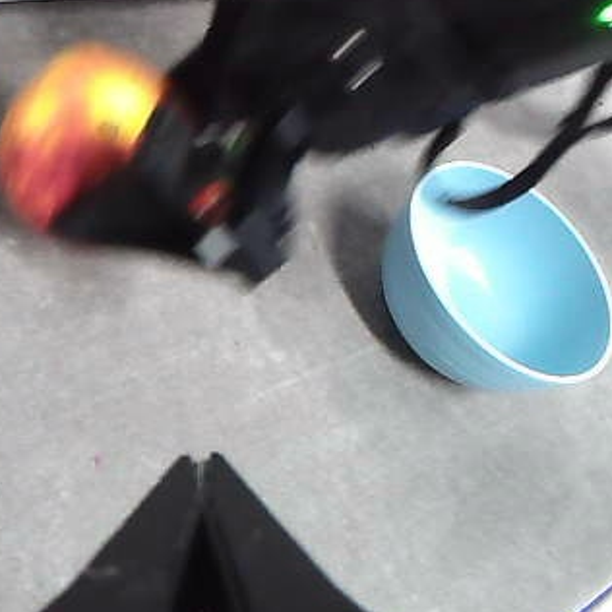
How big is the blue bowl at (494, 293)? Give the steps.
Physical span ≈ 11.8 cm
Edge pixels: (395, 223), (608, 357)
Span in the image = √((608 - 395)² + (357 - 223)²) = 252 px
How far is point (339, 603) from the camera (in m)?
0.080
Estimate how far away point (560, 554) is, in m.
0.423
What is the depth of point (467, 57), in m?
0.279
